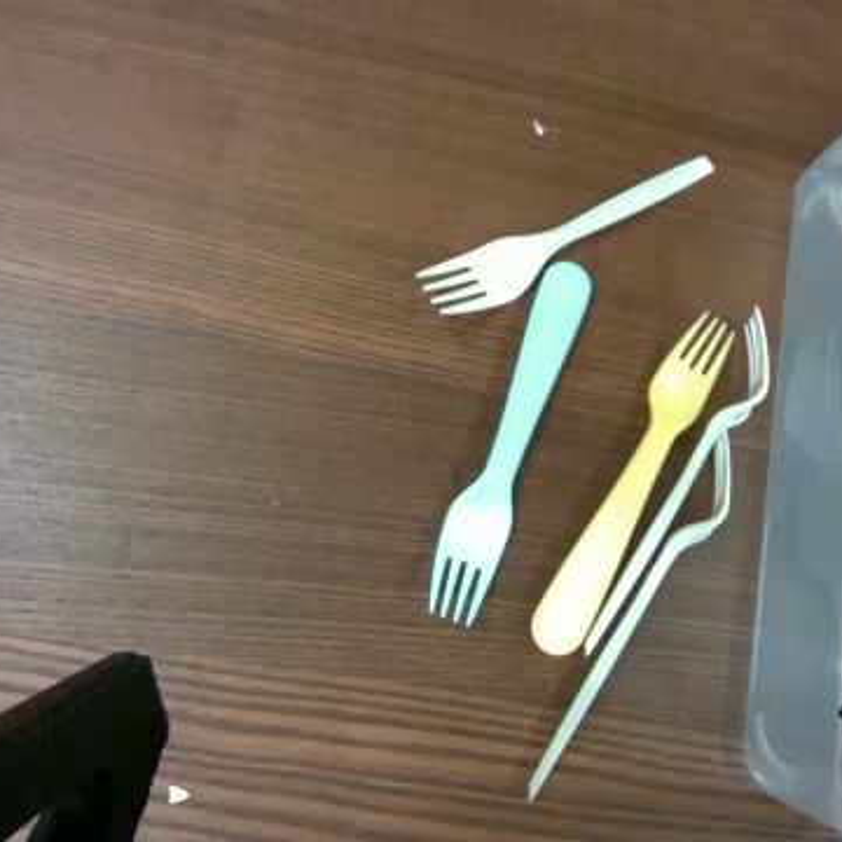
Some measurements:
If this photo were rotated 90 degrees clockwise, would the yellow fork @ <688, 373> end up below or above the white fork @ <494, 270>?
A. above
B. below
B.
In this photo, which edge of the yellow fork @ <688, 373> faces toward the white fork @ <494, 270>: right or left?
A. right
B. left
B.
